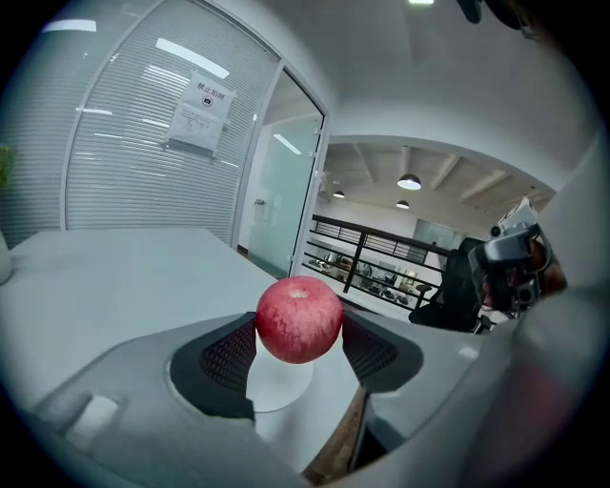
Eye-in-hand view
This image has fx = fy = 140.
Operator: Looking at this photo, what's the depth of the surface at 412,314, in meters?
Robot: Depth: 0.845 meters.
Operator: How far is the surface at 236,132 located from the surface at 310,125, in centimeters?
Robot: 133.0 centimeters or so.
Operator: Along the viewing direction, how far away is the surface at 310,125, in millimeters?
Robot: 1699 millimeters.
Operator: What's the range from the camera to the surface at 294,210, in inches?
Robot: Around 75.9 inches.
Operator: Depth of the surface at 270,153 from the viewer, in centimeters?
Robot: Roughly 207.2 centimeters from the viewpoint.
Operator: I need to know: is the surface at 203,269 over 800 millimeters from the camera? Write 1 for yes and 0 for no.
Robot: 0
